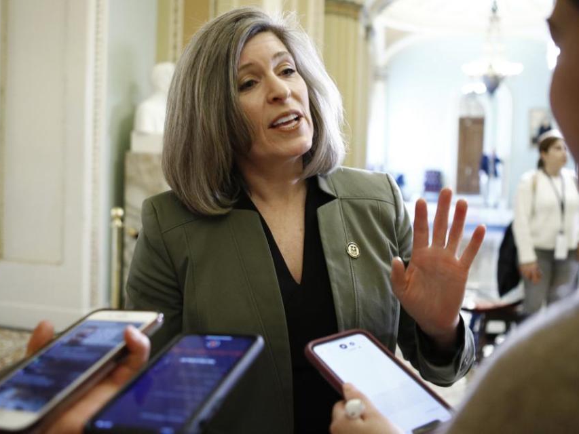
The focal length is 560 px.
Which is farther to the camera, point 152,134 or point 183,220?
point 152,134

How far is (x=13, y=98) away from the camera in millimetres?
4769

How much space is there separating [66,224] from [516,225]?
363 centimetres

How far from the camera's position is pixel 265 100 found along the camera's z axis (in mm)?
1345

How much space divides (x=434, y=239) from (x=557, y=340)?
0.73 metres

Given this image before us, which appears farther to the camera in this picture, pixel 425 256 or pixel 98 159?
pixel 98 159

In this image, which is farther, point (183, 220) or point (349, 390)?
point (183, 220)

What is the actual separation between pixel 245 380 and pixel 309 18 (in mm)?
5498

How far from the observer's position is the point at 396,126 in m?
17.4

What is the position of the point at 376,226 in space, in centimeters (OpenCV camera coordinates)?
(21, 2, 138)

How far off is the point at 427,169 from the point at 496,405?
17.4m

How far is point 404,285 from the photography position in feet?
3.75

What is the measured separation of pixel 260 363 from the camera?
1.19 metres

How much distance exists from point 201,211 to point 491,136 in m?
16.8

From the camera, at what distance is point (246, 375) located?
2.19 ft

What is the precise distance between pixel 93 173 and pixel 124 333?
14.2ft

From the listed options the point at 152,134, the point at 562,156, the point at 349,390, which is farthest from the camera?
the point at 152,134

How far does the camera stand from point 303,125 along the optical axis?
135 cm

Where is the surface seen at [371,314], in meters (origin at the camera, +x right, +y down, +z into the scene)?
(0.19, 0.23, 1.28)

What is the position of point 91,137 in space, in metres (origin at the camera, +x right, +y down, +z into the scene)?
(-1.67, -0.67, 4.71)

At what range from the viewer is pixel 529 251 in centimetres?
412

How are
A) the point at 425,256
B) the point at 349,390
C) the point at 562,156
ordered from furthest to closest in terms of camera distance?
the point at 562,156, the point at 425,256, the point at 349,390

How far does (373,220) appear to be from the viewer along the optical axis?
1.39 m
